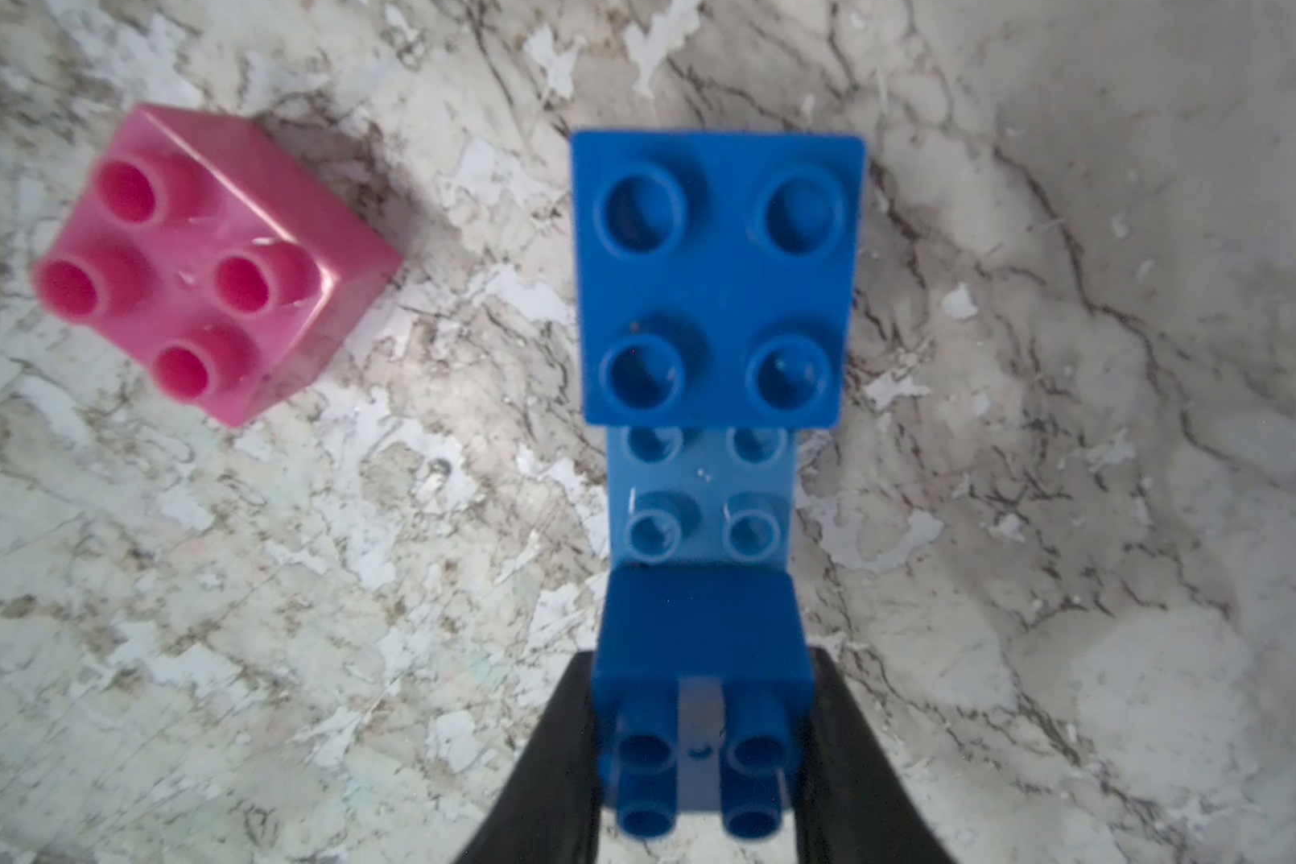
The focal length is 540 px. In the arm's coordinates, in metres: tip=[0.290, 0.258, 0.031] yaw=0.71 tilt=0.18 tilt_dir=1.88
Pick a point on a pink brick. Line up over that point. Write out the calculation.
Pink brick: pixel (216, 266)
Where the gripper would land: (680, 587)
Error right in the picture ~ -0.065 m
Error up in the picture ~ 0.067 m
Picture right, in the arm's axes = (cos(yaw), sin(yaw)) = (cos(0.71), sin(0.71)) = (0.758, 0.652)
Picture up, in the arm's axes = (-sin(yaw), cos(yaw)) = (-0.652, 0.758)
Move = error right * picture right + error up * picture up = -0.065 * (0.758, 0.652) + 0.067 * (-0.652, 0.758) = (-0.093, 0.008) m
Goal = tip + move = (0.290, 0.258) + (-0.093, 0.008) = (0.197, 0.266) m
Length of the move = sqrt((-0.093)**2 + 0.008**2) = 0.093 m
Lined up before moving (within 0.02 m)? 0.093 >= 0.02, so no
